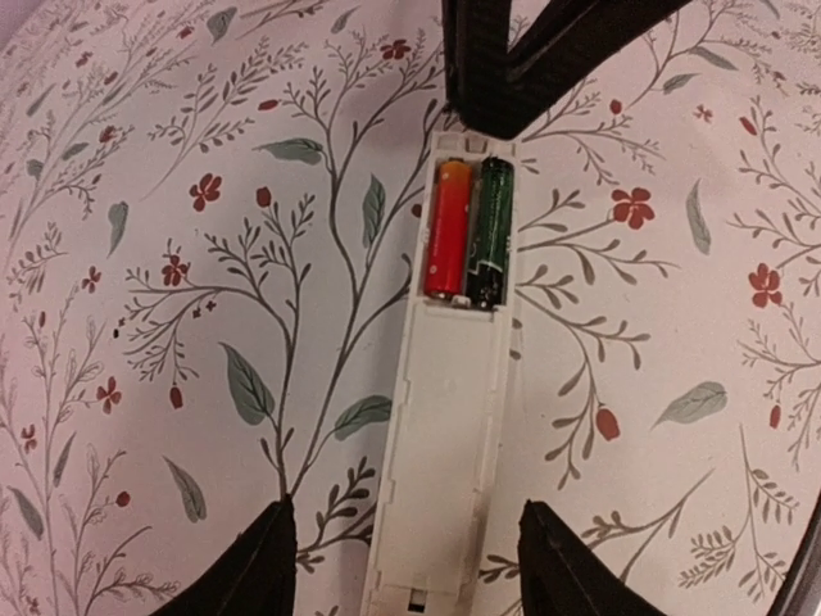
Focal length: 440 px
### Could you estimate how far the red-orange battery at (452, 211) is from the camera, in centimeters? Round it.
13 centimeters

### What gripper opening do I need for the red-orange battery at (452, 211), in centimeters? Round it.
1 centimeter

